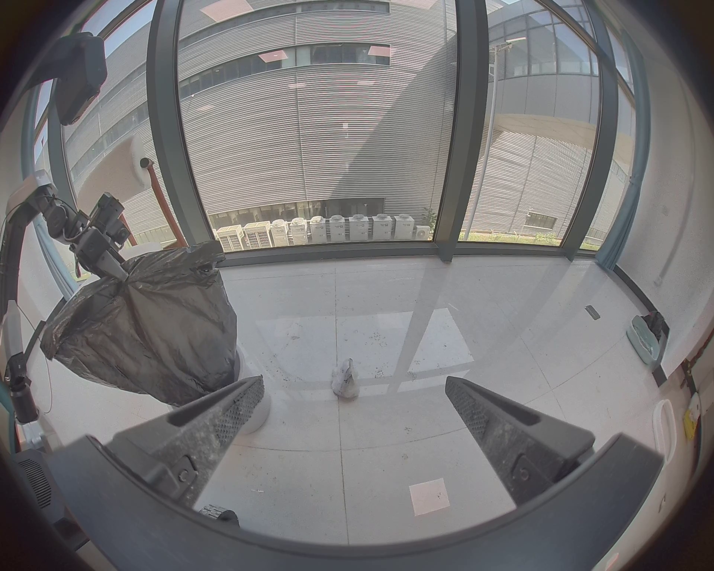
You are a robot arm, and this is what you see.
How far is it from the spot at pixel (244, 242) over to the spot at pixel (198, 213)?
a: 33.0 centimetres b: 23.2 centimetres c: 46.9 centimetres d: 16.4 centimetres
a
Quick one: the spot at pixel (244, 242) or the spot at pixel (196, 261), which is farther out from the camera?
a: the spot at pixel (196, 261) b: the spot at pixel (244, 242)
b
Tell me the distance from the viewpoint to the spot at pixel (475, 342).
a: 115.2 centimetres b: 37.8 centimetres c: 66.0 centimetres
c
